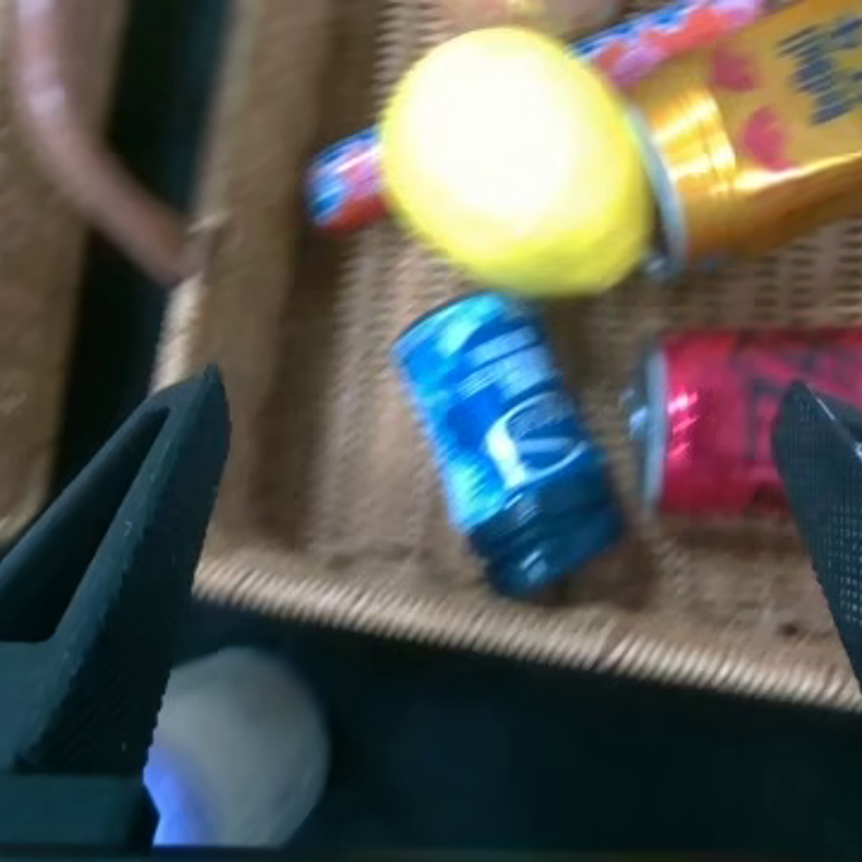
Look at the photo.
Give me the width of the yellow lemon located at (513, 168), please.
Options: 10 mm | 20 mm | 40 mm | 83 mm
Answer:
83 mm
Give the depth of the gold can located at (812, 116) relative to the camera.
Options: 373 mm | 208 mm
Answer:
208 mm
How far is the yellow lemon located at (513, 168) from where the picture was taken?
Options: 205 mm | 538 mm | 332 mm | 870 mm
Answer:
205 mm
